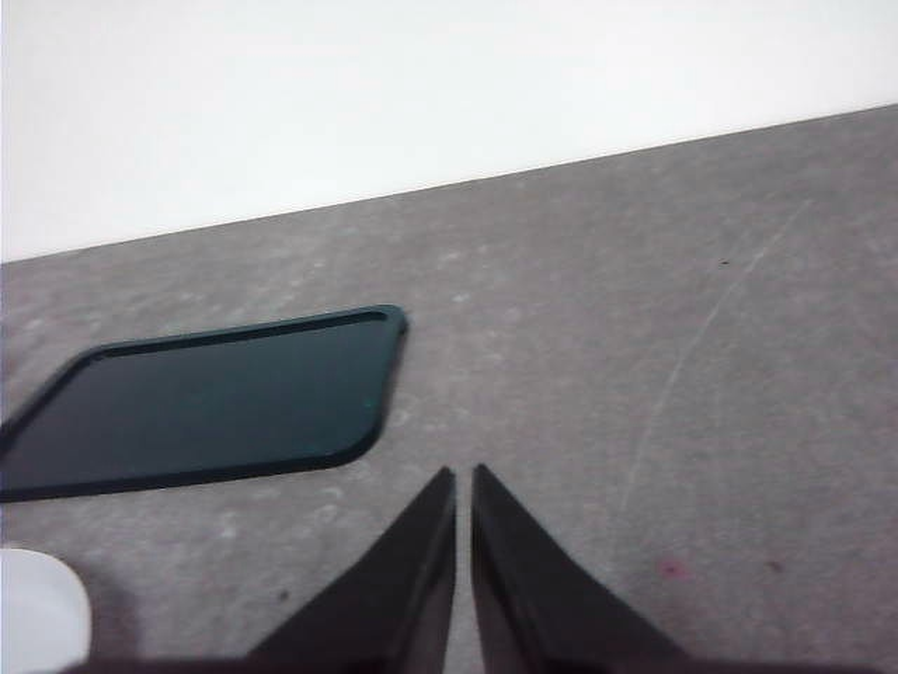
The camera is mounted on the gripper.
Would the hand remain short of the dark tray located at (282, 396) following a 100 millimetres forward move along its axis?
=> Yes
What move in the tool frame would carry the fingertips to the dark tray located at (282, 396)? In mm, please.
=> 111 millimetres left, 106 millimetres down, 250 millimetres forward
